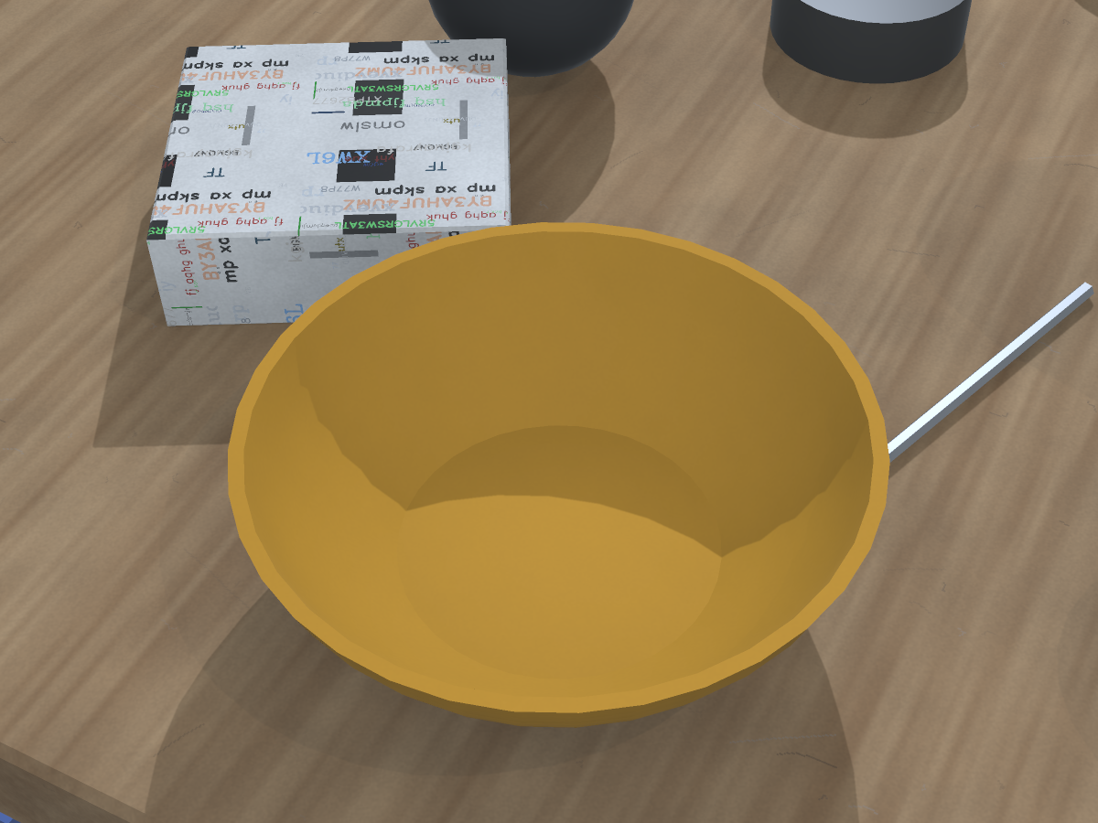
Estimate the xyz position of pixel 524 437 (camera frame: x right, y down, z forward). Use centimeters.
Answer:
(-0.5, 0.6, 36.1)

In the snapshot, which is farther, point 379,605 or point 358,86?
point 358,86

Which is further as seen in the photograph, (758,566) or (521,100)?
(521,100)

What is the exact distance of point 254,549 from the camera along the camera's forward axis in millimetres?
299

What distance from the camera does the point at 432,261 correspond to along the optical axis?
13.94 inches

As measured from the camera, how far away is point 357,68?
0.414m

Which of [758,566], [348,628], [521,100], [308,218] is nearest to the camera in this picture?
[348,628]

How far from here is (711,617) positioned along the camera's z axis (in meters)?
0.325

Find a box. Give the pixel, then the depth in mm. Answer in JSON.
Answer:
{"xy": [321, 168], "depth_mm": 387}

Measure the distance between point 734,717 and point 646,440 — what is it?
2.68 inches

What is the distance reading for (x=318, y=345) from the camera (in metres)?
0.342

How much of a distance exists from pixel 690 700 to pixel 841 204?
0.175 m

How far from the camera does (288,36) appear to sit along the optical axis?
18.61 inches

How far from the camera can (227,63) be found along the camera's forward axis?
41.6 centimetres

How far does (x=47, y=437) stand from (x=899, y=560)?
0.184m

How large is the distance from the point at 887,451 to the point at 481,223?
110 millimetres

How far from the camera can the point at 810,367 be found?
1.109 ft

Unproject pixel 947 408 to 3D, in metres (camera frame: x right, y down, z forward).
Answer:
(0.087, -0.001, 0.367)
